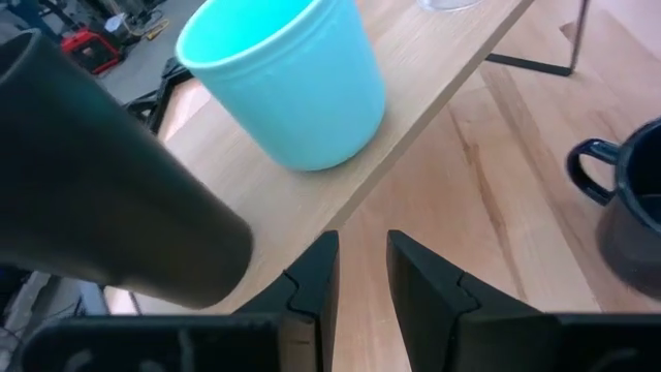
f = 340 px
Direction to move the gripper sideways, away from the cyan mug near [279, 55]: right.
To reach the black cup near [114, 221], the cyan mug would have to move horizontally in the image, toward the left.
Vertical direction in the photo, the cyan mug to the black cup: down.
